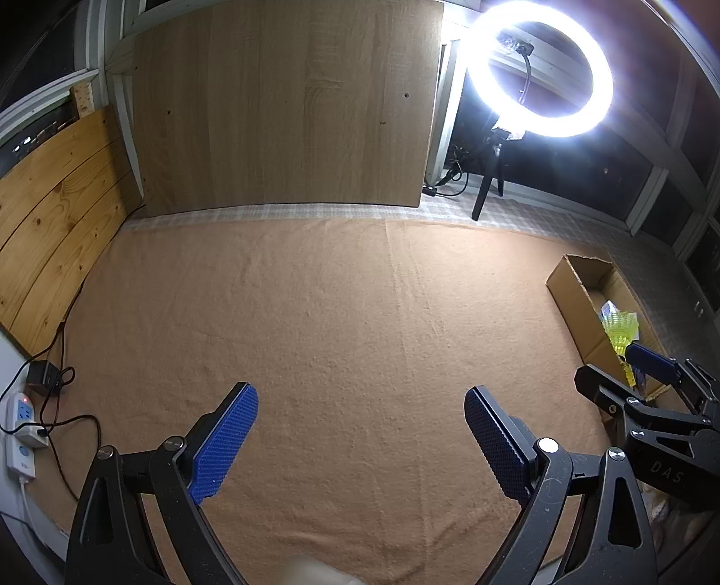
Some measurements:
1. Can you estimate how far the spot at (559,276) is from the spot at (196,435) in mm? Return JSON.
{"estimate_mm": 467}
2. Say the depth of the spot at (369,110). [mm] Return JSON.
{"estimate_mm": 366}
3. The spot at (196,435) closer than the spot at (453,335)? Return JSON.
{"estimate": true}
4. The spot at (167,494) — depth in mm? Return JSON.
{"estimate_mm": 43}
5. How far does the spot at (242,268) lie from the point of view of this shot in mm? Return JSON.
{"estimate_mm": 354}
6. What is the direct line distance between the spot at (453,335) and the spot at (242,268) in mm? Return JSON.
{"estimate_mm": 289}
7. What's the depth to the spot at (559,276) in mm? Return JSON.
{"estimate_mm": 352}
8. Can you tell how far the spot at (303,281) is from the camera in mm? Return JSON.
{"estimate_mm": 348}
